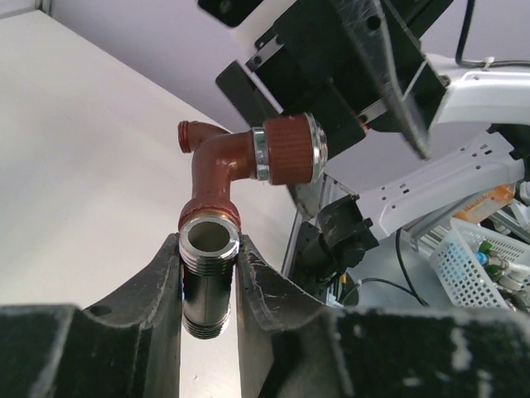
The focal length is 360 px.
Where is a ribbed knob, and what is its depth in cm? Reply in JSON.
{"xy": [289, 143], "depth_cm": 17.9}
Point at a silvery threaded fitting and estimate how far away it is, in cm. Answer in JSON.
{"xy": [209, 235], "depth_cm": 13.9}
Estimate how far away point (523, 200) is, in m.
1.29
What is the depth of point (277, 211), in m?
0.69
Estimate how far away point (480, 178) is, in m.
0.44
